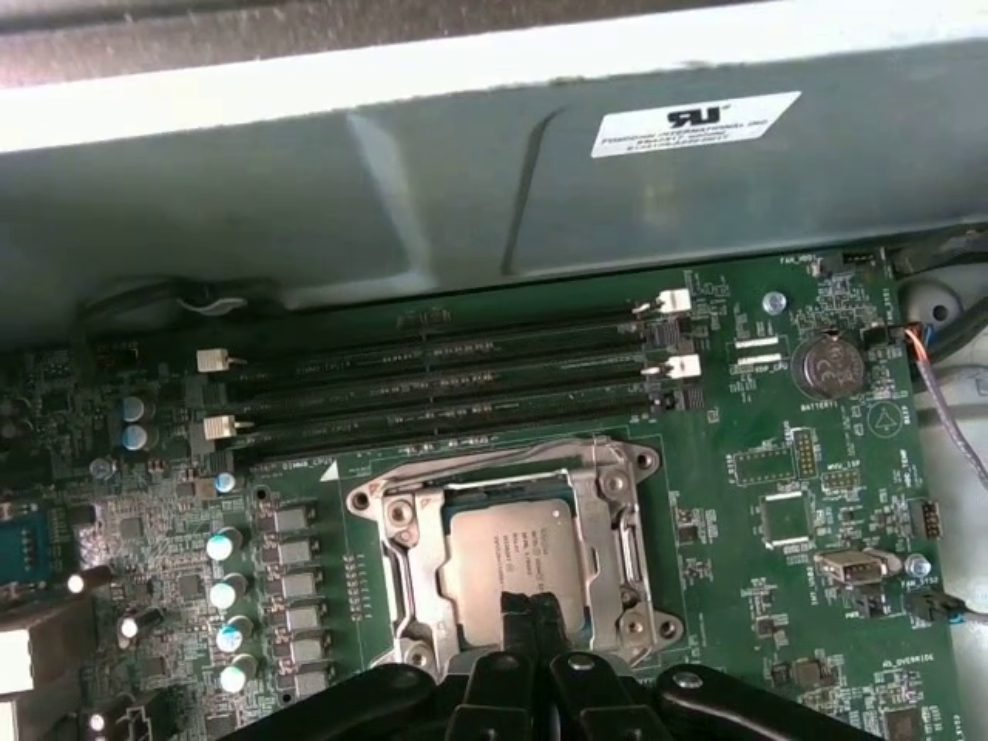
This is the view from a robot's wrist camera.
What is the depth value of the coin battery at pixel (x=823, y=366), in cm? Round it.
About 20 cm.

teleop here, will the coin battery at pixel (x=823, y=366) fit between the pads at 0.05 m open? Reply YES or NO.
YES.

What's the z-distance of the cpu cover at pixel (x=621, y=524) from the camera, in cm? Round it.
It's roughly 20 cm from the lens.

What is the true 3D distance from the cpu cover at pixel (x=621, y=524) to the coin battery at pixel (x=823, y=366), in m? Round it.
0.09 m

